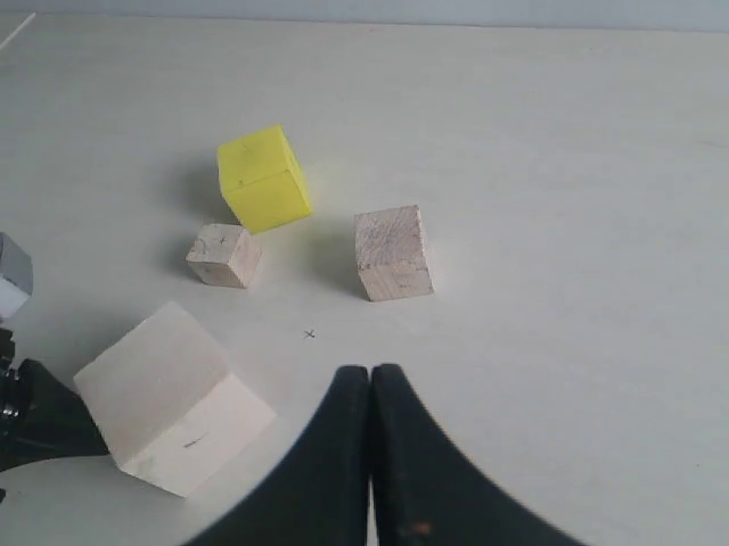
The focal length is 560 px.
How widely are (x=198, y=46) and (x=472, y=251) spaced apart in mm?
488

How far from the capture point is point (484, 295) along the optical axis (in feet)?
1.380

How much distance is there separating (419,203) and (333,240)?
82 millimetres

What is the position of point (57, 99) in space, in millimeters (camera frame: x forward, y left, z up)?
(731, 393, 195)

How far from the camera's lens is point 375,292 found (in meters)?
0.428

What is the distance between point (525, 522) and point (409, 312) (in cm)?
36.4

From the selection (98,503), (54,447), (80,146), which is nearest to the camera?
(54,447)

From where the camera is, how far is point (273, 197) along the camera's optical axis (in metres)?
0.479

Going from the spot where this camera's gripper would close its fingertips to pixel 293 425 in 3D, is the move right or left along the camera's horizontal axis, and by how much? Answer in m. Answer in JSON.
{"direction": "left", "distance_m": 0.050}

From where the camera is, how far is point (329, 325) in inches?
17.24

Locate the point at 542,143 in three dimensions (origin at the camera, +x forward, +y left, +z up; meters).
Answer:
(0.493, -0.158, 0.093)

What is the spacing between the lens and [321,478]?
7.5cm

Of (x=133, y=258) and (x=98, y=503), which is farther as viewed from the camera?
(x=133, y=258)

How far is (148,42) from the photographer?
0.761 m

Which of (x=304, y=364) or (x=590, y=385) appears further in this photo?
(x=304, y=364)

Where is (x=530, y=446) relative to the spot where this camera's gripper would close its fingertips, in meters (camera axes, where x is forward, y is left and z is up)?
(0.231, -0.103, -0.089)

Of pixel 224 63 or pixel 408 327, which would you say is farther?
pixel 224 63

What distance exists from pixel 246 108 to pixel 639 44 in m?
0.403

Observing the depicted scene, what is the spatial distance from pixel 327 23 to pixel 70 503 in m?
0.562

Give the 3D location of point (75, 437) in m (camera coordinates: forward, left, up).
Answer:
(0.367, 0.185, -0.121)

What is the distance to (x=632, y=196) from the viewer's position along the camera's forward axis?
0.440 meters

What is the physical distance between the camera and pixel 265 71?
0.660m

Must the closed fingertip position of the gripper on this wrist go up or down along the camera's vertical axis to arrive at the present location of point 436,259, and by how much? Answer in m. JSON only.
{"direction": "up", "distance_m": 0.026}

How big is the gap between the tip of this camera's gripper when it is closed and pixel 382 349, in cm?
29.8

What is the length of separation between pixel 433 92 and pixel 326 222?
18.2cm

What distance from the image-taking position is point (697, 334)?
36.6 cm

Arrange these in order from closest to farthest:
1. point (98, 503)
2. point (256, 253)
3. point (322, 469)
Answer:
1. point (322, 469)
2. point (98, 503)
3. point (256, 253)
